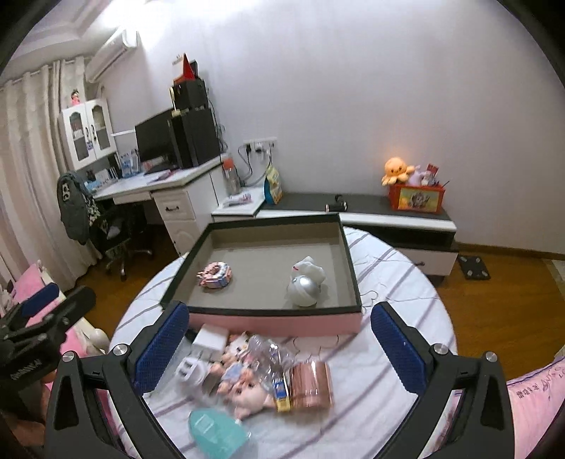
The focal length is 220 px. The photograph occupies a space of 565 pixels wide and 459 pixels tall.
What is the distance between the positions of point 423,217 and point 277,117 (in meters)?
1.071

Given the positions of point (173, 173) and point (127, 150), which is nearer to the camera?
point (173, 173)

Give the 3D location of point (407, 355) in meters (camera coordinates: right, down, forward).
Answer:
(0.050, 0.044, 0.065)

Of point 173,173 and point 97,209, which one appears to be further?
point 97,209

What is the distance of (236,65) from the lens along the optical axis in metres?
1.064

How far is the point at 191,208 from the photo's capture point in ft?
3.814

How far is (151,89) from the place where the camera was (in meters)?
1.290

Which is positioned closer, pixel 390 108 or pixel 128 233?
pixel 390 108

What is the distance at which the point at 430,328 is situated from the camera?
0.232m

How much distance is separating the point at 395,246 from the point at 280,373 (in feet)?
3.497

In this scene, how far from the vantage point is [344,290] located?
12.82 inches

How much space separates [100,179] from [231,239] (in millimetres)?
2322

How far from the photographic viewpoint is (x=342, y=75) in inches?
37.64

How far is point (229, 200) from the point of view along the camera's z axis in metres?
1.339

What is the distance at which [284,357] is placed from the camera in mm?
217

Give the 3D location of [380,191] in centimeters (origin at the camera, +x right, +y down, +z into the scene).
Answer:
(67.0, -33.1, 129.4)

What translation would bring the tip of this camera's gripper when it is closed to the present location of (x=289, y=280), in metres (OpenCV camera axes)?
(0.017, 0.028, 0.234)

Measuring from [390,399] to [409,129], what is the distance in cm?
137.0

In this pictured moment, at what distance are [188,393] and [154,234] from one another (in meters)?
2.347

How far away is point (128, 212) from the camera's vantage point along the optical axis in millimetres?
1578

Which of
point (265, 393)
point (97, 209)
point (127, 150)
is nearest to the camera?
point (265, 393)

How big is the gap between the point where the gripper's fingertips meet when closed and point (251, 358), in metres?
0.146

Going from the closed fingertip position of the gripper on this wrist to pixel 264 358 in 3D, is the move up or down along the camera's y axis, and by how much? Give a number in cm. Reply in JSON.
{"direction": "down", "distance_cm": 9.5}

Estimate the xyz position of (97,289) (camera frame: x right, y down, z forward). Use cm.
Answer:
(-168.7, 44.2, 147.7)

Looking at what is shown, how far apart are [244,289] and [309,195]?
1160mm

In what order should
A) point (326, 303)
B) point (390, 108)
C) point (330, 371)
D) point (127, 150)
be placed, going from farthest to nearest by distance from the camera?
point (127, 150) → point (390, 108) → point (326, 303) → point (330, 371)

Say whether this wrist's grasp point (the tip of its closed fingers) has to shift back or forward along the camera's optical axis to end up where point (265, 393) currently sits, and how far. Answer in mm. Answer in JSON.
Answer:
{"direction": "forward", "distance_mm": 63}
